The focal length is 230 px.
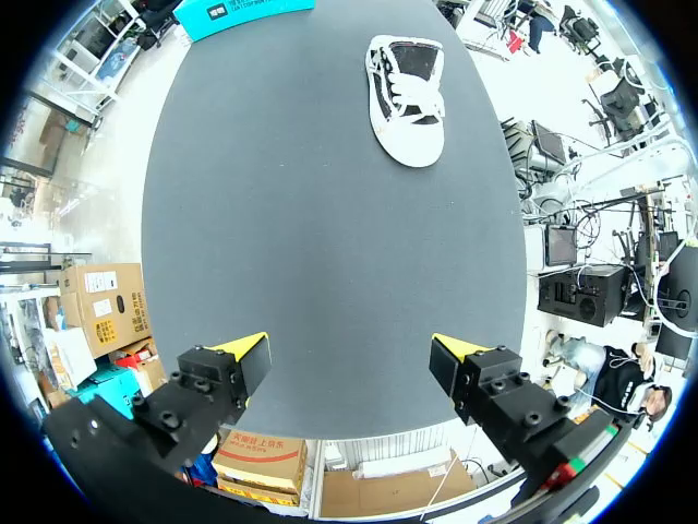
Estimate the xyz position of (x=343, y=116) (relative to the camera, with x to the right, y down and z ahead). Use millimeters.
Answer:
(-13, -217, 310)

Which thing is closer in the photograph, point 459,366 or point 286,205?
point 459,366

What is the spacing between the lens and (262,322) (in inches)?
12.16

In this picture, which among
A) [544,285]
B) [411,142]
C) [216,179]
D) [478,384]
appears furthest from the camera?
[544,285]

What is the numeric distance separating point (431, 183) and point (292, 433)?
1.563 feet

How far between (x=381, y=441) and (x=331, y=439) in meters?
0.979

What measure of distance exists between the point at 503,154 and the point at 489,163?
4.6 centimetres

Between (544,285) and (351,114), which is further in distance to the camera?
(544,285)

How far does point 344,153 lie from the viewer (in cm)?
31.0

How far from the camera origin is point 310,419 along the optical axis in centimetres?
31.1

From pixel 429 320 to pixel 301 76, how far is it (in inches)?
17.92

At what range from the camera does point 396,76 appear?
22.3 cm

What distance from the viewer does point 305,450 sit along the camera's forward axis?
99.1cm

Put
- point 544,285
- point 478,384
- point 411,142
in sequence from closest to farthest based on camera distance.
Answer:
point 478,384 < point 411,142 < point 544,285

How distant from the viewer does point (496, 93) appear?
1116 millimetres

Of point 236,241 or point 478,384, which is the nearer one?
point 478,384

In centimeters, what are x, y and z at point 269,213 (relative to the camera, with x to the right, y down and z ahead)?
(-11.5, -6.1, 30.8)

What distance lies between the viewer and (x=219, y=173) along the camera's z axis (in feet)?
1.005

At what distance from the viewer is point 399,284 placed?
31.3 cm

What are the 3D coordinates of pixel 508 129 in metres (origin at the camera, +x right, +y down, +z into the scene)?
(0.858, -0.691, 0.893)

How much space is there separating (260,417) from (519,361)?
16.17 inches

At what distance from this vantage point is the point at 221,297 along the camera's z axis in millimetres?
307

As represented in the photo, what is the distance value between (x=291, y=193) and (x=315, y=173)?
0.045m
